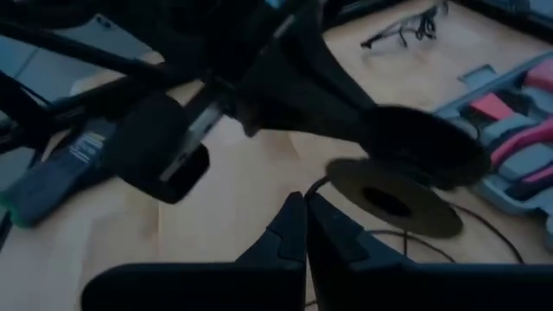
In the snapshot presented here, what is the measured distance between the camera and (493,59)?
1.154 feet

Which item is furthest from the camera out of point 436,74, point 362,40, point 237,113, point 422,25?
point 362,40

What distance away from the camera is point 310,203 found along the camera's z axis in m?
0.094

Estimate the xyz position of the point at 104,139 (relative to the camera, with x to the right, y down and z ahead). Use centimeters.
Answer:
(-24.4, -2.4, 39.0)

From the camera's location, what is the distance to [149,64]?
458mm

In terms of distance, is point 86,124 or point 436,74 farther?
point 86,124

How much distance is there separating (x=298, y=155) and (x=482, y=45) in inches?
11.74

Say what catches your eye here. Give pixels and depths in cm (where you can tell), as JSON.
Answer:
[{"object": "thin wire", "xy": [312, 187]}, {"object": "spool", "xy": [393, 194], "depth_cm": 13.1}]

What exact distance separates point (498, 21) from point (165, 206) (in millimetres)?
516

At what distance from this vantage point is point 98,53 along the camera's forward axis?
0.421m

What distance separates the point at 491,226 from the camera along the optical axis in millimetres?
224

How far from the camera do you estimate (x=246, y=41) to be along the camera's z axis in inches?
5.44

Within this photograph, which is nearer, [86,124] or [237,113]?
[237,113]

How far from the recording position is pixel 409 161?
12.7cm

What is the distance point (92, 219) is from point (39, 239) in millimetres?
67

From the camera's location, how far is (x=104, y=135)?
394 mm

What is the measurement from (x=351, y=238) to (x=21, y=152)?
0.610 meters

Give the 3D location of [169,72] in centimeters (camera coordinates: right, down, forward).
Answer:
(-18.5, -14.4, 47.4)
